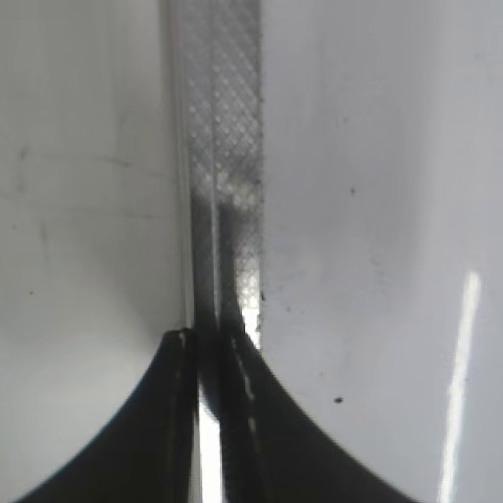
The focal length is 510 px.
Query: Figure out the three-component gripper-frame offset to the blackboard at (356, 210).
Result: Right by 34 millimeters / up by 40 millimeters / forward by 10 millimeters
